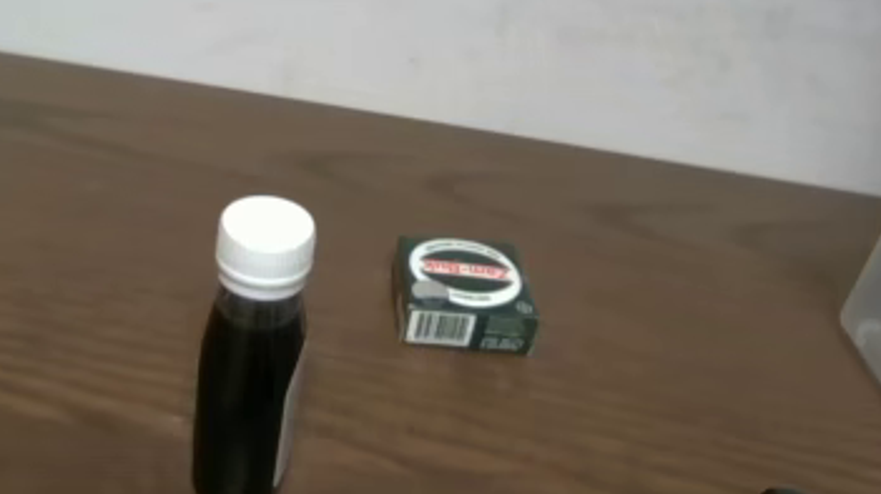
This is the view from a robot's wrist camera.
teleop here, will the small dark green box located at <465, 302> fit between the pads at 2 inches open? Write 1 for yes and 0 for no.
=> 0
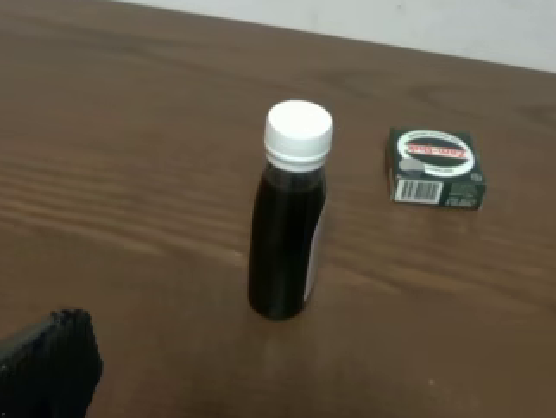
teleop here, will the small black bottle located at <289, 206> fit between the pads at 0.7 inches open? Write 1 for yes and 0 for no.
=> 0
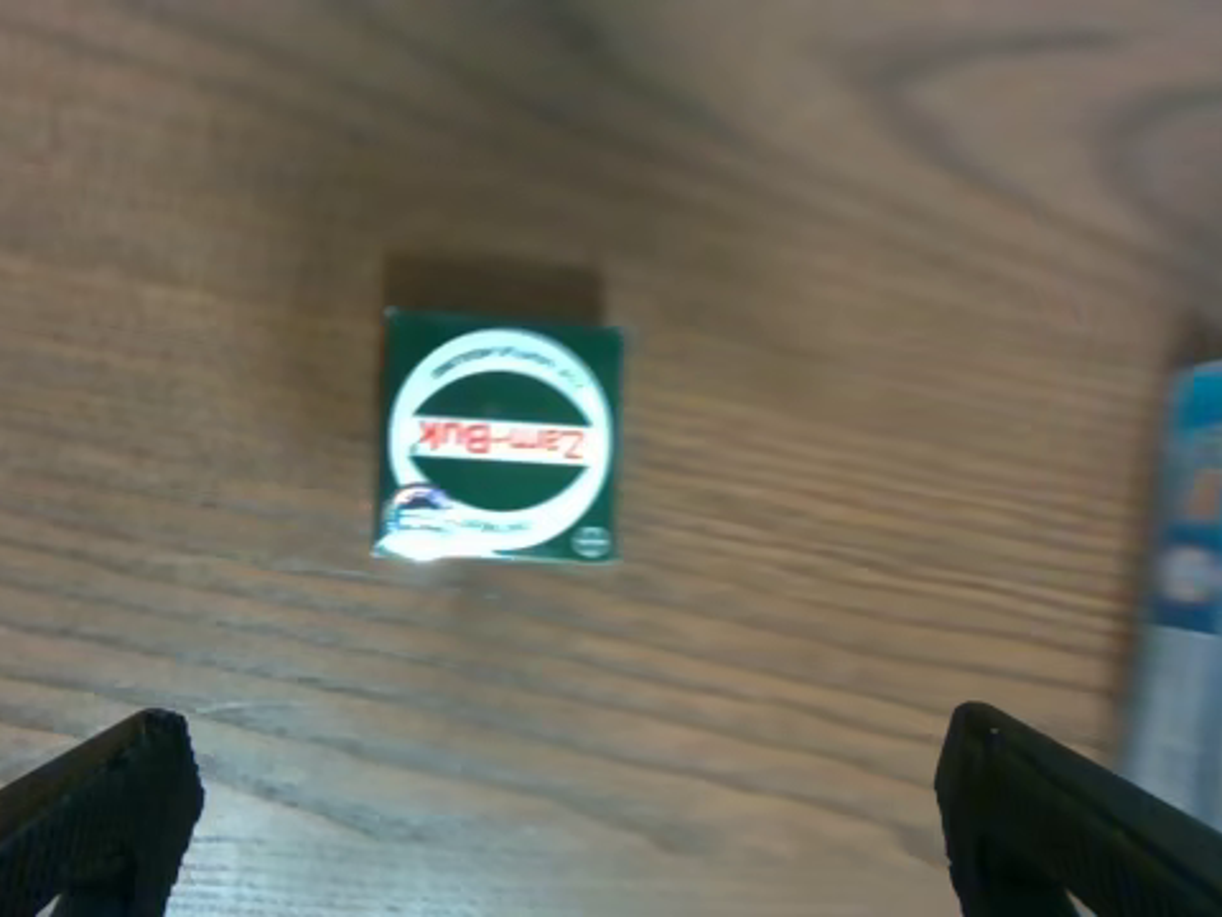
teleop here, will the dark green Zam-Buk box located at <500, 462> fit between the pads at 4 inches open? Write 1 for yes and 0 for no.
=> 1
